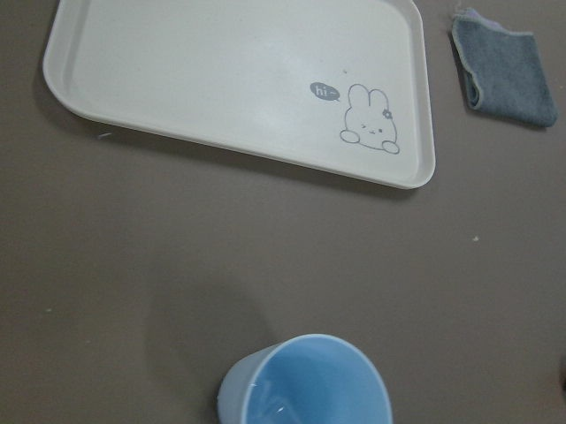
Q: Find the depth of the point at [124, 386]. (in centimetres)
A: About 23.3 cm
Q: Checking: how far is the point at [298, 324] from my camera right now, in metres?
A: About 0.283 m
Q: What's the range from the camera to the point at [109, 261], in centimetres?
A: About 24.9 cm
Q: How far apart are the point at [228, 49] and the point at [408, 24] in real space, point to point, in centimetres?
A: About 20.4 cm
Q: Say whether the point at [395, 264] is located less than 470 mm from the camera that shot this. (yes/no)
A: Yes
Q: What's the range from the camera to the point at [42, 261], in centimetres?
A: About 23.5 cm
